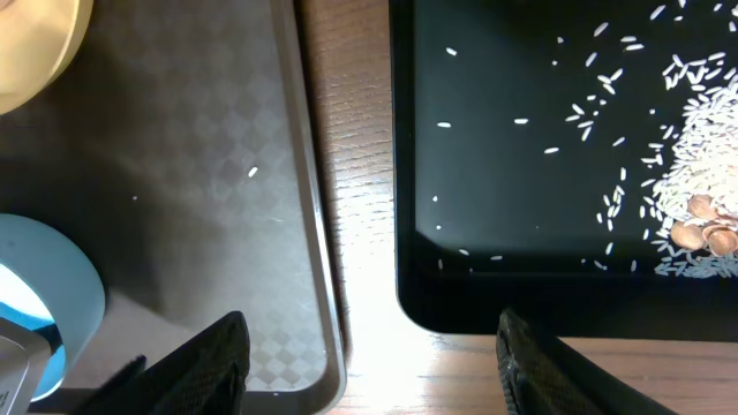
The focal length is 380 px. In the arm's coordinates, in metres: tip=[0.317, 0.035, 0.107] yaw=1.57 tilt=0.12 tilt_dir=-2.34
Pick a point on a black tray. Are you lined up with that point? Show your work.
Black tray: at (503, 186)
Going straight down, the gripper lands at: (385, 194)
Gap right in the image ≈ 0.062 m
Gap up in the image ≈ 0.008 m
Image right, in the arm's axes = (cos(yaw), sin(yaw)) = (cos(1.57), sin(1.57)) = (0.001, 1.000)
Image up, in the arm's axes = (-sin(yaw), cos(yaw)) = (-1.000, 0.001)
Move = gap right × image right + gap up × image up = 0.062 × (0.001, 1.000) + 0.008 × (-1.000, 0.001) = (-0.008, 0.062) m
Target = tip + move = (0.317, 0.035) + (-0.008, 0.062) = (0.309, 0.097) m
Distance to move = √((-0.008)² + 0.062²) = 0.063 m
Lined up (within 0.02 m)? 0.063 ≥ 0.02, so no
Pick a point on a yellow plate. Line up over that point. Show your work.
Yellow plate: at (42, 23)
Going straight down, the gripper lands at: (385, 194)
Gap right in the image ≈ -0.170 m
Gap up in the image ≈ 0.087 m
Image right, in the arm's axes = (cos(yaw), sin(yaw)) = (cos(1.57), sin(1.57)) = (0.001, 1.000)
Image up, in the arm's axes = (-sin(yaw), cos(yaw)) = (-1.000, 0.001)
Move = gap right × image right + gap up × image up = -0.170 × (0.001, 1.000) + 0.087 × (-1.000, 0.001) = (-0.087, -0.170) m
Target = tip + move = (0.317, 0.035) + (-0.087, -0.170) = (0.230, -0.135) m
Distance to move = √((-0.087)² + (-0.170)²) = 0.191 m
Lined up to begin with (within 0.02 m)? 0.191 ≥ 0.02, so no
